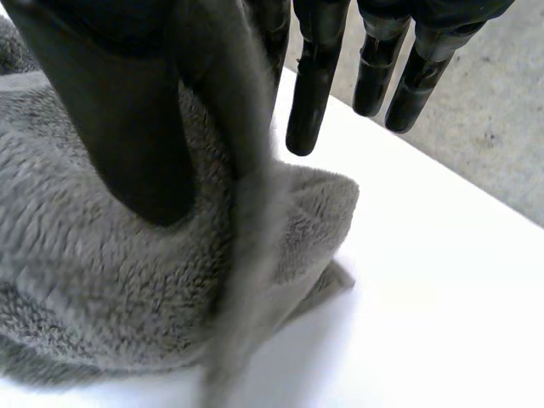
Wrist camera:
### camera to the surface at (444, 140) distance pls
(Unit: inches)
It's 22.5 in away.

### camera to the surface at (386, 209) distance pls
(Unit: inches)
It's 15.5 in away.

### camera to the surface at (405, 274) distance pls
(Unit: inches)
It's 12.3 in away.

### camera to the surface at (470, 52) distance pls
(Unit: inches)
It's 20.4 in away.

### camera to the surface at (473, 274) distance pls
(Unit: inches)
It's 13.9 in away.

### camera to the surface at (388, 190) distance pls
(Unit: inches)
It's 17.0 in away.

